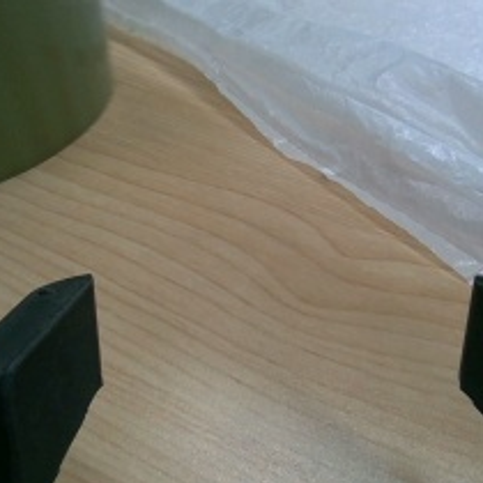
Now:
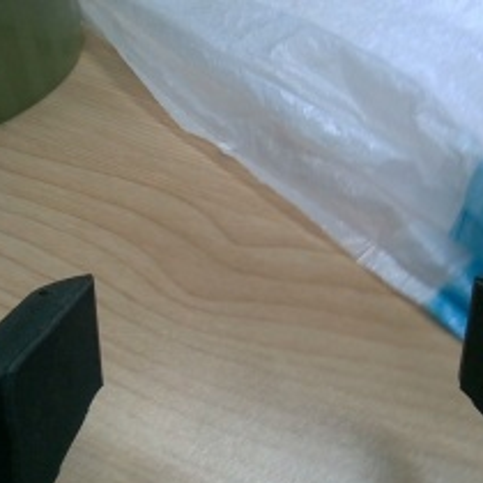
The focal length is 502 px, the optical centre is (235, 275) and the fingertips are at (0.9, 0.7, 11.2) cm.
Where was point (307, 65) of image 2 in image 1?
[413, 93]
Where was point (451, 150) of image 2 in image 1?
out of view
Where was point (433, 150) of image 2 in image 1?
out of view
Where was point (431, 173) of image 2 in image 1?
out of view
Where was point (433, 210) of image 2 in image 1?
out of view
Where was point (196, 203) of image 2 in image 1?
[305, 217]
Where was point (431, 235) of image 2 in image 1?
out of view
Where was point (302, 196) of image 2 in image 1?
[409, 219]
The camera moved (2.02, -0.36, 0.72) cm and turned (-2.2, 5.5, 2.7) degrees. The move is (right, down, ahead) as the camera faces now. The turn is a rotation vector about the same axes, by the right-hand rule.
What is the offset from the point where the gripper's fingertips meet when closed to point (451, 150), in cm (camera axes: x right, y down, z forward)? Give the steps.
Match in image 1: out of view, so can't triangulate
Depth by eye ≈ 16.0 cm
Right of the camera = (x - centre x) · depth / focal length = (451 - 235) · 16.0 / 502 = 6.9 cm
Down from the camera = (y - centre y) · depth / focal length = (150 - 275) · 16.0 / 502 = -4.0 cm
Offset = (right, down, depth) - fingertips = (6.9, -4.0, 16.0) - (0.9, 0.7, 11.2) = (6.0, -4.7, 4.8) cm
Would the fingertips close on that exact spot? no
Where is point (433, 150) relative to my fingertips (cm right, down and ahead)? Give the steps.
Match in image 1: out of view, so can't triangulate
Depth by eye ≈ 17.9 cm
Right of the camera = (x - centre x) · depth / focal length = (433 - 235) · 17.9 / 502 = 7.1 cm
Down from the camera = (y - centre y) · depth / focal length = (150 - 275) · 17.9 / 502 = -4.5 cm
Offset = (right, down, depth) - fingertips = (7.1, -4.5, 17.9) - (0.9, 0.7, 11.2) = (6.2, -5.2, 6.7) cm
Would the fingertips close on that exact spot? no
